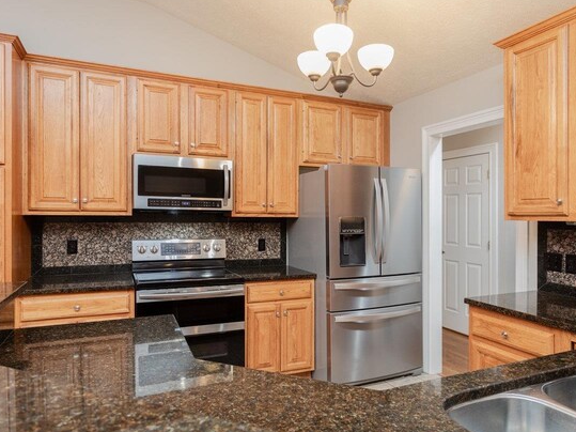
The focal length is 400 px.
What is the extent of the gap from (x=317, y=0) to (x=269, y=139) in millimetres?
1121

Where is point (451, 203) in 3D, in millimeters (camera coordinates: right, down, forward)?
(1940, -146, 4738)

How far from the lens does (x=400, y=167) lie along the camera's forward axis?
3510mm

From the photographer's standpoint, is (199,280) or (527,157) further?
(199,280)

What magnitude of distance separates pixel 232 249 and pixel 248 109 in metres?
1.19

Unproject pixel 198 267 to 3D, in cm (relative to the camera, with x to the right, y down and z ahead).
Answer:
(-73, 42, 333)

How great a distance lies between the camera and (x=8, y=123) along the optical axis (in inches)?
97.1

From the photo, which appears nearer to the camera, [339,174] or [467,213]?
[339,174]

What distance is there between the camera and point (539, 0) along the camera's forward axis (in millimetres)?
2104

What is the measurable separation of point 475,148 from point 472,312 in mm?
2799

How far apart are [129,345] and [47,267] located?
6.84ft

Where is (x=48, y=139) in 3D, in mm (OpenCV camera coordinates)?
(-1608, -515, 2770)

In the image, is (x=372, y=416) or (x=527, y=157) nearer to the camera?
(x=372, y=416)

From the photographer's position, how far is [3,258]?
2429mm

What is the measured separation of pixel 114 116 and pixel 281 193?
1362mm

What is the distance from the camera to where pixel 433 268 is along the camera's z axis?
3394mm

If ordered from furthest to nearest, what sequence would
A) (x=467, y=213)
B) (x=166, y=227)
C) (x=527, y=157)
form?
(x=467, y=213) → (x=166, y=227) → (x=527, y=157)

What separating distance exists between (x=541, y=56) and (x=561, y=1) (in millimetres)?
339

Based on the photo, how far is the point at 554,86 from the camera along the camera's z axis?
1955mm

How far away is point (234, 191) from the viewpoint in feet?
10.5

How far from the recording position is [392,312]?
3.21 metres

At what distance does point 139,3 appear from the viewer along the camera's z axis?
125 inches

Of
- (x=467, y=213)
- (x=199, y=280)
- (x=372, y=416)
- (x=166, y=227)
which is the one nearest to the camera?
(x=372, y=416)
